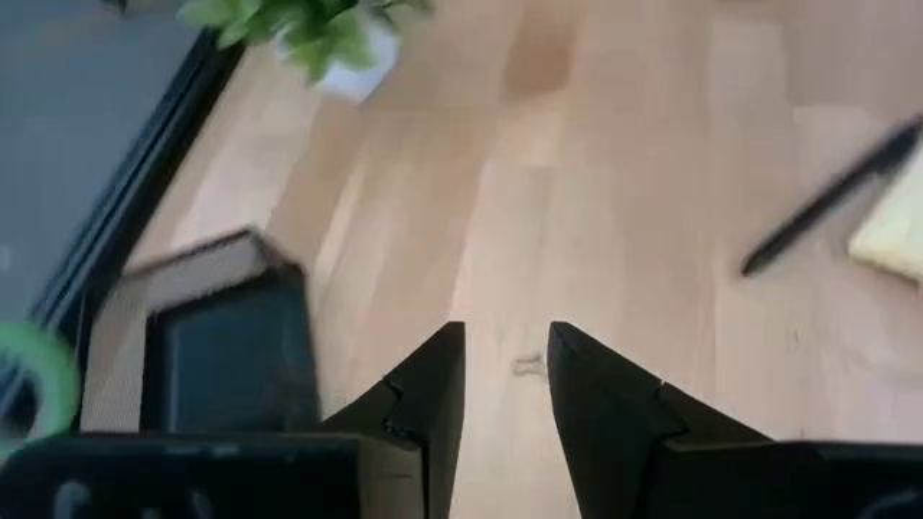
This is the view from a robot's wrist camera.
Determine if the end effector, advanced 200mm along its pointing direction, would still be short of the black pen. No
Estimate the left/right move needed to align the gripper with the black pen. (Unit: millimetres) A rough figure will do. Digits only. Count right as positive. 216
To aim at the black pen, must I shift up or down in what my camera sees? up
